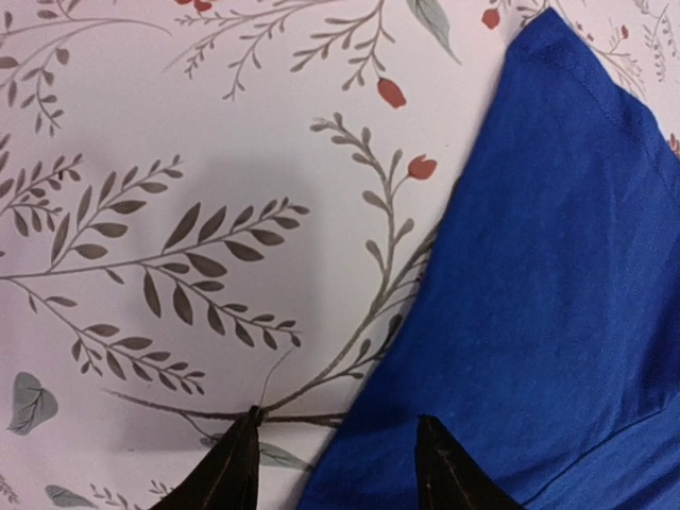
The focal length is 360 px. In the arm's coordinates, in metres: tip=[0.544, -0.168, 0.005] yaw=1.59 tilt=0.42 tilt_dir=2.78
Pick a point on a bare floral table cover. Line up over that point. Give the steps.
Bare floral table cover: pixel (230, 172)
Going straight down, the gripper lands at: (335, 424)
Offset right in the picture ≈ -0.028 m
Offset up in the picture ≈ 0.073 m
Picture right, in the arm's axes = (cos(yaw), sin(yaw)) = (cos(1.59), sin(1.59)) = (-0.019, 1.000)
Picture up, in the arm's axes = (-sin(yaw), cos(yaw)) = (-1.000, -0.019)
Move = offset right · picture right + offset up · picture up = -0.028 · (-0.019, 1.000) + 0.073 · (-1.000, -0.019) = (-0.072, -0.029) m
Target = tip + move = (0.544, -0.168) + (-0.072, -0.029) = (0.472, -0.197) m
Distance to move = √((-0.072)² + (-0.029)²) = 0.078 m
Lined up before the move (within 0.02 m)? 0.078 ≥ 0.02, so no
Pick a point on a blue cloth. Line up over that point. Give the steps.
Blue cloth: pixel (537, 340)
Going straight down, the gripper lands at: (335, 424)
Offset right in the picture ≈ 0.069 m
Offset up in the picture ≈ 0.020 m
Picture right, in the arm's axes = (cos(yaw), sin(yaw)) = (cos(1.59), sin(1.59)) = (-0.019, 1.000)
Picture up, in the arm's axes = (-sin(yaw), cos(yaw)) = (-1.000, -0.019)
Move = offset right · picture right + offset up · picture up = 0.069 · (-0.019, 1.000) + 0.020 · (-1.000, -0.019) = (-0.021, 0.069) m
Target = tip + move = (0.544, -0.168) + (-0.021, 0.069) = (0.523, -0.099) m
Distance to move = √((-0.021)² + 0.069²) = 0.072 m
Lined up before the move (within 0.02 m)? 0.072 ≥ 0.02, so no
